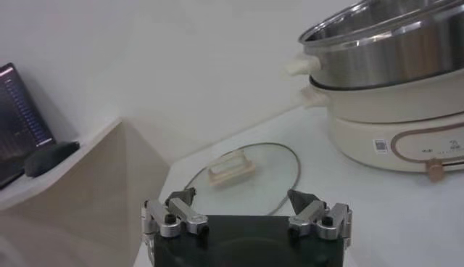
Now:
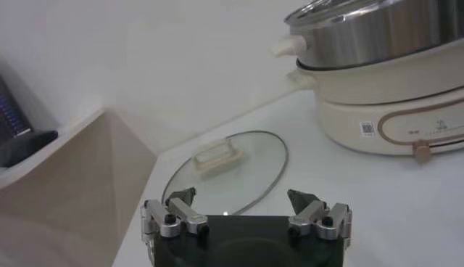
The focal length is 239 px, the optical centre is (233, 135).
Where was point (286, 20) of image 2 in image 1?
[300, 39]
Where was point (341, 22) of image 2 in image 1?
[355, 47]
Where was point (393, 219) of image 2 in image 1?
[407, 237]
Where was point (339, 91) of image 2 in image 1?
[352, 110]
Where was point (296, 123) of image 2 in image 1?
[308, 136]
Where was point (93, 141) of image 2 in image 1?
[110, 150]
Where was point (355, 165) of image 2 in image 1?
[368, 180]
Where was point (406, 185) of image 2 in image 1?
[419, 202]
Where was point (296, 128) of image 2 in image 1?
[308, 141]
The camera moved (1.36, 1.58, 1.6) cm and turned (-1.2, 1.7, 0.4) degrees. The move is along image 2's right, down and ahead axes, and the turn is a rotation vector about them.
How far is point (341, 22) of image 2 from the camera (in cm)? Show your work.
Match in image 1: (355, 47)
Lens distortion: small
Corrected for the turn = (355, 47) rotated by (1.2, -1.7, -0.4) degrees = (346, 42)
Disparity in y = 42 - 22 = 20 px
Pixels from centre = 42 - 135 = -93 px
Depth = (focal length × move down - pixels from centre × move ahead) / disparity = (239 × 1.58 - (-93) × 1.6) / 20 = (377.62 - (-148.8)) / 20 = 526.42 / 20 = 26.3 cm
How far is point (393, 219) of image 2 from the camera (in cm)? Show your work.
Match in image 1: (407, 237)
Lens distortion: small
Corrected for the turn = (407, 237) rotated by (1.2, -1.7, -0.4) degrees = (396, 228)
Disparity in y = 228 - 219 = 9 px, too small to triangulate
Depth ≈ 26.5 cm
